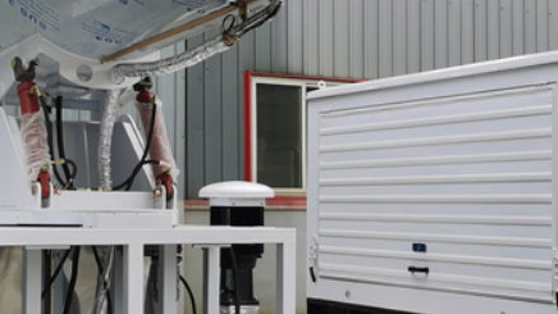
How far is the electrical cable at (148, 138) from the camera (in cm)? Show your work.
Endpoints: (154, 96), (121, 190)
Real span ≈ 40.4 cm
Apparent span = √((154 − 121)² + (190 − 96)²) = 100 px
Focal length ≈ 1070 px
Depth = focal length × real span / apparent span = 1070 × 40.4 / 100 = 432.3 cm
